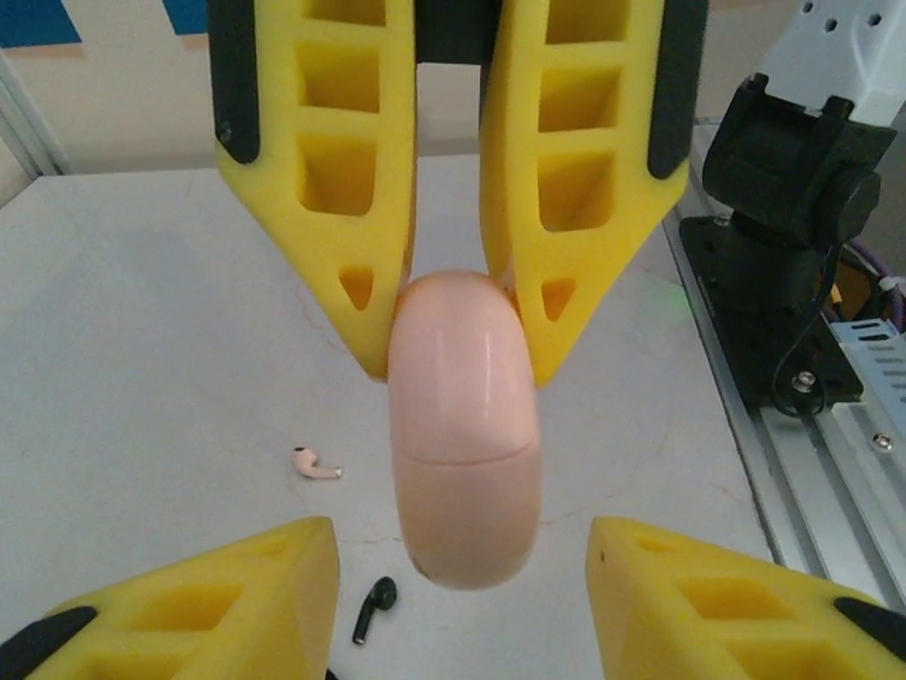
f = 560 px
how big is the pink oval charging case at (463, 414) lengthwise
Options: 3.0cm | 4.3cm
4.3cm
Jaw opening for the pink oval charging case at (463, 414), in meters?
0.018m
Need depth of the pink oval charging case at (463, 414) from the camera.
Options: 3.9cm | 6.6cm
6.6cm
